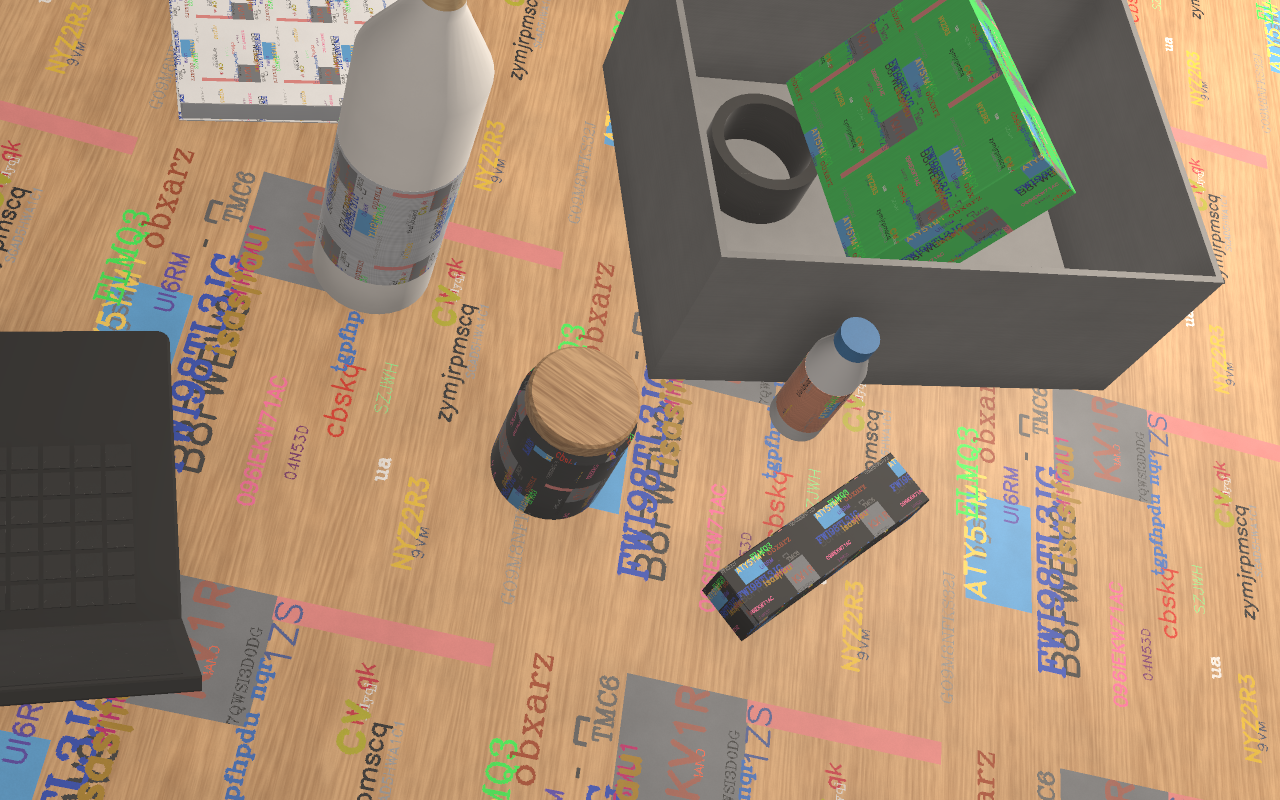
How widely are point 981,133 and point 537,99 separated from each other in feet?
1.203

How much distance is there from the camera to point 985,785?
3.639 ft

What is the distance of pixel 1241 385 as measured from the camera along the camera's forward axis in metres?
1.360

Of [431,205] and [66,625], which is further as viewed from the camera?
[431,205]

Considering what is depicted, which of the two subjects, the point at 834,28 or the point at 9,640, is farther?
the point at 834,28

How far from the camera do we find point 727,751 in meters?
1.066

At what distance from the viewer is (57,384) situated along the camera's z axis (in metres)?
1.040

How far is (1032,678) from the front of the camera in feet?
3.810

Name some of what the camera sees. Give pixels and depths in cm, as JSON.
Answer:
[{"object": "jar", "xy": [565, 432], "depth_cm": 101.4}, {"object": "box", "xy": [814, 546], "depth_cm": 111.8}]

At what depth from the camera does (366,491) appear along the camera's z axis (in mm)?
1080

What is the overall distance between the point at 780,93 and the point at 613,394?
17.33 inches

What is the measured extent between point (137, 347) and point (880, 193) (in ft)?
1.790

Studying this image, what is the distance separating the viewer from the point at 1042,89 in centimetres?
140.0

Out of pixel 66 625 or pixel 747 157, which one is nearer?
pixel 66 625

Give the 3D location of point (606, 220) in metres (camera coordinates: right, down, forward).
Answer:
(-0.027, -0.143, 1.248)

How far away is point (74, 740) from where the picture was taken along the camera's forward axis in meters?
0.949

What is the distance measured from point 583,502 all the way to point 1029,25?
59.3cm

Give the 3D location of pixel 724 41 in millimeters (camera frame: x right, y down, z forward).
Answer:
(70, -298, 1308)
